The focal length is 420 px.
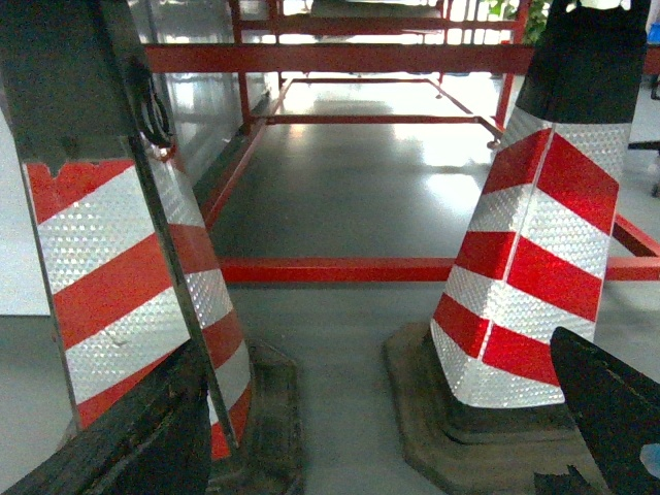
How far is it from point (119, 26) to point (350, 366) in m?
0.64

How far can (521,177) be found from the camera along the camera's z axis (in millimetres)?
499

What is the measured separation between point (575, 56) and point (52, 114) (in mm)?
505

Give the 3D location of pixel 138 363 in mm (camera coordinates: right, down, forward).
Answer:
(-217, 115, 449)

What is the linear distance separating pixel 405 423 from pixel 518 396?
17.8 cm

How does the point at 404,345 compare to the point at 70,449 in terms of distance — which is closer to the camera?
the point at 70,449

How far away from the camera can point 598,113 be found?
1.482 feet

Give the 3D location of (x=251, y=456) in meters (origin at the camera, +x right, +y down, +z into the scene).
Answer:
(-0.122, 0.275, 0.574)

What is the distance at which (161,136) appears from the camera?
408 mm

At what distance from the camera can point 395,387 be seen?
73.6 centimetres

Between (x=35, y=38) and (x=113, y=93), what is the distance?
0.06 m

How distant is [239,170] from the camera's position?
4.461 feet

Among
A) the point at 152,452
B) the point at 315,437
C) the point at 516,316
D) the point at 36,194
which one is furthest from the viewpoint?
the point at 315,437

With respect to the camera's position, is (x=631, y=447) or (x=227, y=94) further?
(x=227, y=94)

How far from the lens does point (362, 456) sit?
0.65 metres

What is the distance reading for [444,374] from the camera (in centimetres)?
66.9

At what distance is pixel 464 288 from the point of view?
2.065 feet

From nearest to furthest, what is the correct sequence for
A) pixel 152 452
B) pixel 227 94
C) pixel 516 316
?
pixel 152 452 < pixel 516 316 < pixel 227 94

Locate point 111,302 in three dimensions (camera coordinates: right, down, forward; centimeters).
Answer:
(-23.0, 4.5, 41.9)

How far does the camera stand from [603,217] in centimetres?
50.3

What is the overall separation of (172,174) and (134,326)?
0.16 meters

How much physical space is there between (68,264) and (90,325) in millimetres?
68
